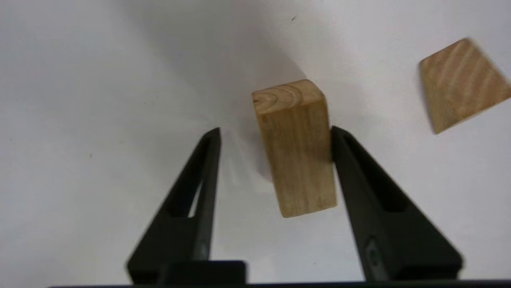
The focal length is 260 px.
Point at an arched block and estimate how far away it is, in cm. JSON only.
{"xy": [297, 152], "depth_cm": 12.0}
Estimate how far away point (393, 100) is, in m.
0.14
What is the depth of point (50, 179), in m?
0.15
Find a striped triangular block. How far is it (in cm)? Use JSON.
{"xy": [459, 84], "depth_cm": 12.2}
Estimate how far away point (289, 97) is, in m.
0.12
